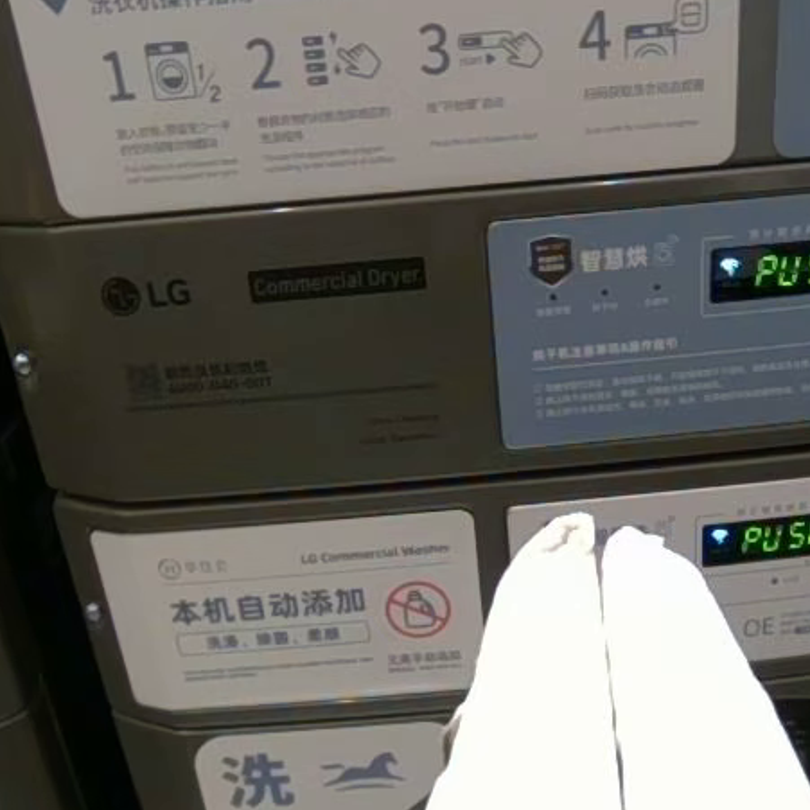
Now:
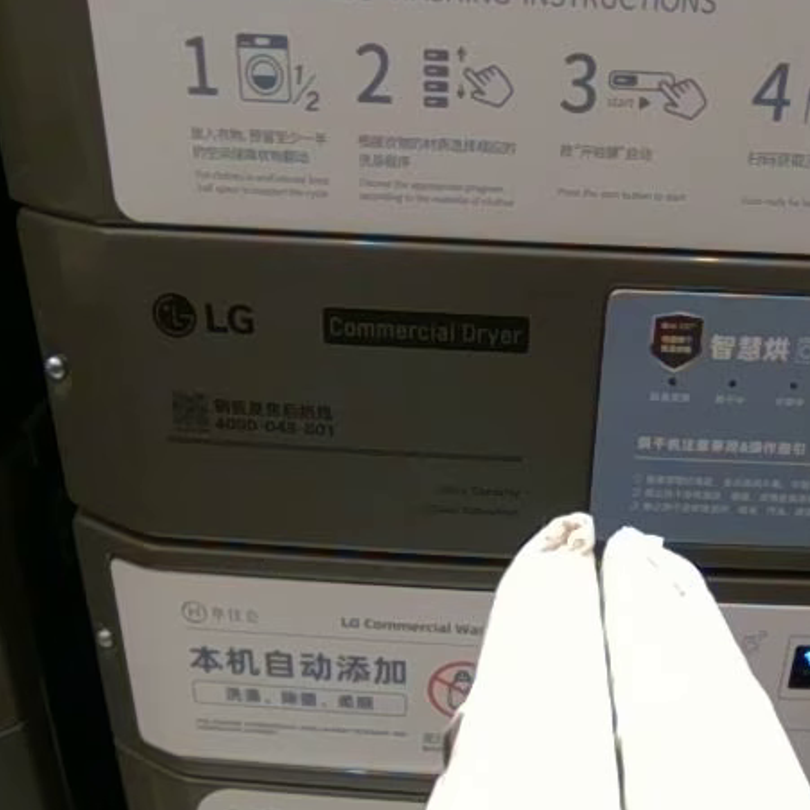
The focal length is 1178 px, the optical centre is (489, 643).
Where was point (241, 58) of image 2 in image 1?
[151, 64]
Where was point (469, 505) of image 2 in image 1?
[396, 433]
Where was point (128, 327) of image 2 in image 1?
[82, 313]
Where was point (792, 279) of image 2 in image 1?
[640, 194]
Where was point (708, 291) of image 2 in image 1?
[571, 213]
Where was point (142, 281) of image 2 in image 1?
[90, 270]
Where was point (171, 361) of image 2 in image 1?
[122, 338]
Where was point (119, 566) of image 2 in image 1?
[98, 538]
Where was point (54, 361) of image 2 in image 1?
[21, 359]
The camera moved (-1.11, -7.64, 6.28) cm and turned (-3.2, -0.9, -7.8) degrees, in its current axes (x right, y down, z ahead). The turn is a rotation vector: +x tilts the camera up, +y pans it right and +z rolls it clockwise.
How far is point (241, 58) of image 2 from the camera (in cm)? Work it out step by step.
In image 1: (151, 64)
Lens distortion: small
With the camera's turn undone = (151, 64) rotated by (3.2, 0.9, 7.8) degrees = (249, -58)
Parallax in y = -58 − 58 = -116 px
Pixels from centre = -58 − 643 = -701 px
Depth = (focal length × move down − pixels from centre × move ahead) / parallax = (1178 × (-7.64) − (-701) × 6.28) / (-116) = (-8999.92 − (-4402.28)) / (-116) = -4597.64 / (-116) = 39.6 cm
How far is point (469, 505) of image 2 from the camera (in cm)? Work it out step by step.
In image 1: (396, 433)
Lens distortion: small
With the camera's turn undone = (396, 433) rotated by (3.2, 0.9, 7.8) degrees = (448, 355)
Parallax in y = 355 − 505 = -150 px
Pixels from centre = 355 − 643 = -288 px
Depth = (focal length × move down − pixels from centre × move ahead) / parallax = (1178 × (-7.64) − (-288) × 6.28) / (-150) = (-8999.92 − (-1808.64)) / (-150) = -7191.28 / (-150) = 47.9 cm
